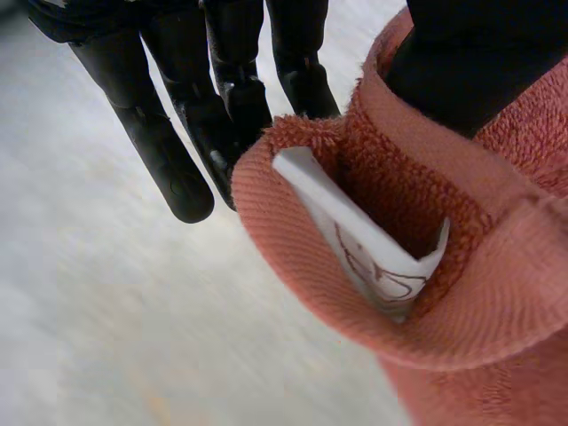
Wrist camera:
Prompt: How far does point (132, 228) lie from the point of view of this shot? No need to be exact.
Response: 63 cm.

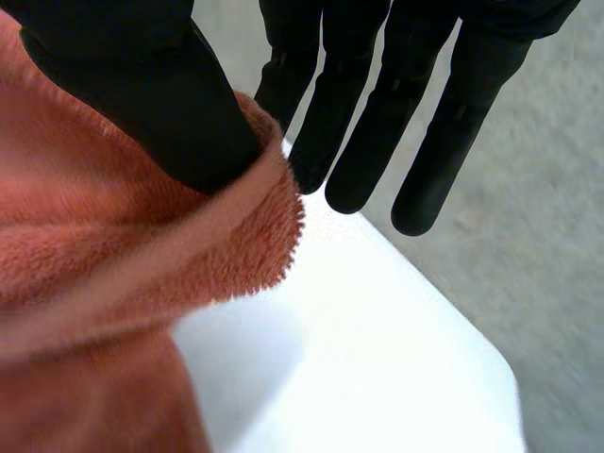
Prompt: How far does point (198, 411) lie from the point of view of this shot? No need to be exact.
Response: 25 cm.

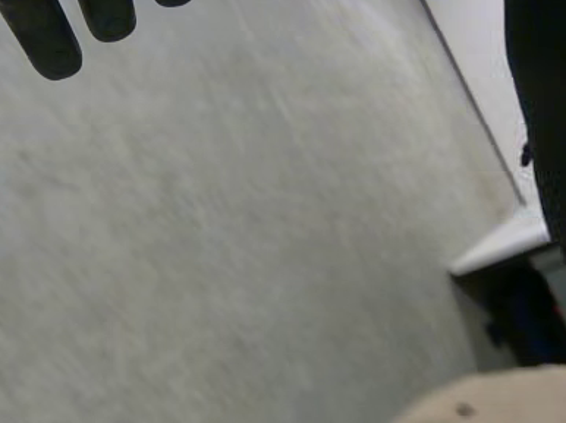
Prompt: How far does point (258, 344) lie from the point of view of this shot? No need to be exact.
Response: 101 cm.

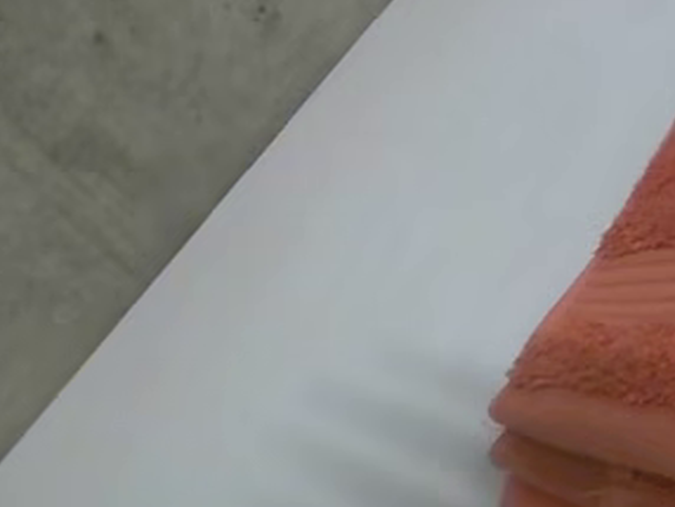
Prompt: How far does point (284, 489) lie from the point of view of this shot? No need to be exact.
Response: 38 cm.

